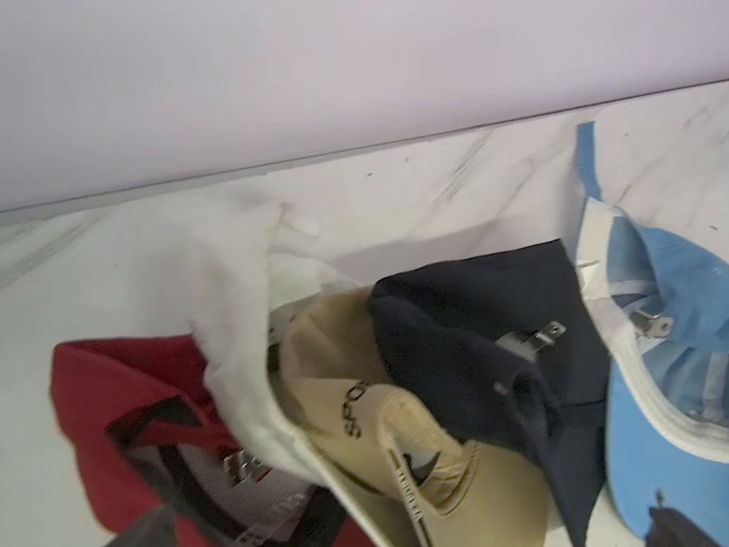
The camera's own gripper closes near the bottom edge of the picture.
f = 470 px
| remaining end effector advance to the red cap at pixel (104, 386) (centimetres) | 12.0 |
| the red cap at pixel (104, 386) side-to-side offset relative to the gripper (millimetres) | left 153 |
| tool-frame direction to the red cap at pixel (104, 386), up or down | down |
